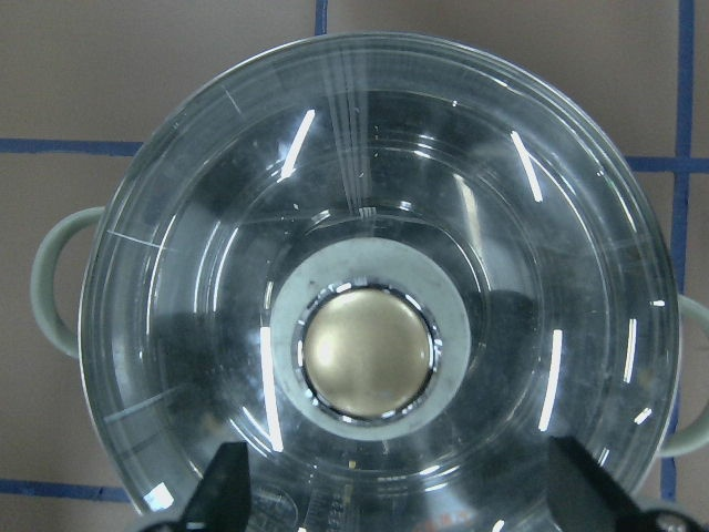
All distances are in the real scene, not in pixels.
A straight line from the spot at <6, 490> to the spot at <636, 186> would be 43.1 centimetres long.
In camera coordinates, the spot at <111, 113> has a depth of 35.4 centimetres.
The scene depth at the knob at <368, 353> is 14.2 centimetres.
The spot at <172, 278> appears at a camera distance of 23.1 centimetres.
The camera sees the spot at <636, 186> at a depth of 19.7 centimetres.
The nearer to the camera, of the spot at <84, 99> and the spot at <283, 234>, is the spot at <283, 234>.
